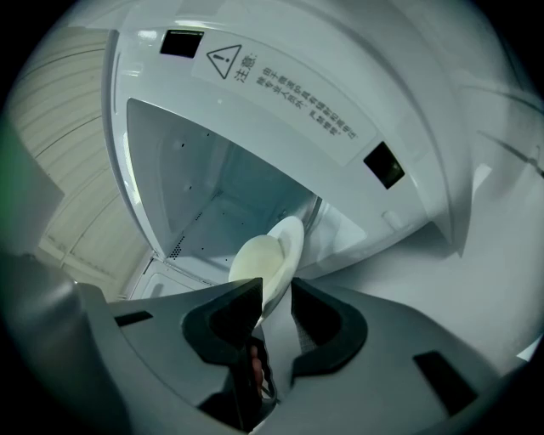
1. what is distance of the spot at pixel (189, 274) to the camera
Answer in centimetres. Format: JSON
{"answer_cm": 24}
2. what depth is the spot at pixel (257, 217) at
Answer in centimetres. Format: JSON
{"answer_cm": 44}
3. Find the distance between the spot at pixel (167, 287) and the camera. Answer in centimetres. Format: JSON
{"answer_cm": 20}
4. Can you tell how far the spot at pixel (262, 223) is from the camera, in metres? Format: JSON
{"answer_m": 0.43}
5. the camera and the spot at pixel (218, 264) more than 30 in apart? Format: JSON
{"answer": false}
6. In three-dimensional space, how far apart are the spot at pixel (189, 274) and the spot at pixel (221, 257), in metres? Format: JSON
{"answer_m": 0.09}
